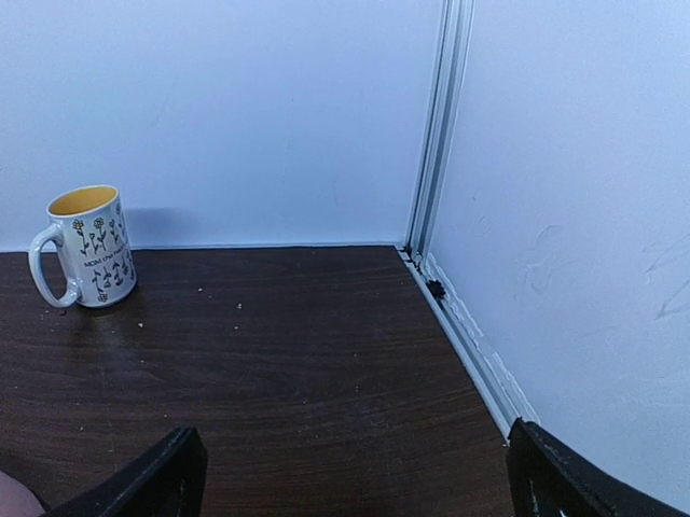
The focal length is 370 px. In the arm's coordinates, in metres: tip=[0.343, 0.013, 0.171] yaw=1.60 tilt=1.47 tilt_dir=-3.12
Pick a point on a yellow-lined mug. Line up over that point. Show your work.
Yellow-lined mug: at (87, 231)
Spot straight below the gripper: below the image
Offset right in the image: about -0.260 m
Offset up in the image: about 0.220 m
Image right, in the arm's axes = (cos(yaw), sin(yaw)) = (cos(1.60), sin(1.60)) = (-0.029, 1.000)
Image up, in the arm's axes = (-sin(yaw), cos(yaw)) = (-1.000, -0.029)
Move = offset right * image right + offset up * image up = -0.260 * (-0.029, 1.000) + 0.220 * (-1.000, -0.029) = (-0.212, -0.266) m
Goal = tip + move = (0.343, 0.013) + (-0.212, -0.266) = (0.131, -0.253) m
Distance to move = sqrt((-0.212)^2 + (-0.266)^2) = 0.340 m
Lined up before moving (within 0.02 m)? 0.340 >= 0.02, so no
